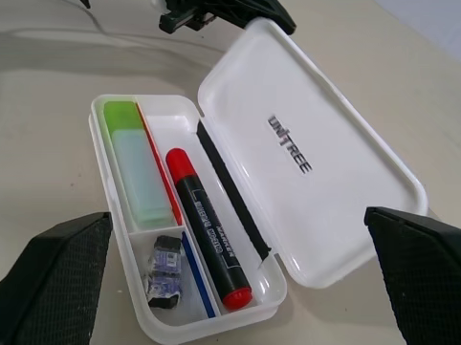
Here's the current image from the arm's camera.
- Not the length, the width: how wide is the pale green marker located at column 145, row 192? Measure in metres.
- About 0.026 metres.
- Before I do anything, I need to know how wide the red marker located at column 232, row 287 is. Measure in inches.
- roughly 0.7 inches
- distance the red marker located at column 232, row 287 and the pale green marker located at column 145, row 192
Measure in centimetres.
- About 8.4 centimetres apart.
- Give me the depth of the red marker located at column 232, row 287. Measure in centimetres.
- It's roughly 21.8 centimetres from the lens.
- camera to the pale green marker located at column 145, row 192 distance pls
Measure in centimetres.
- 25.0 centimetres.
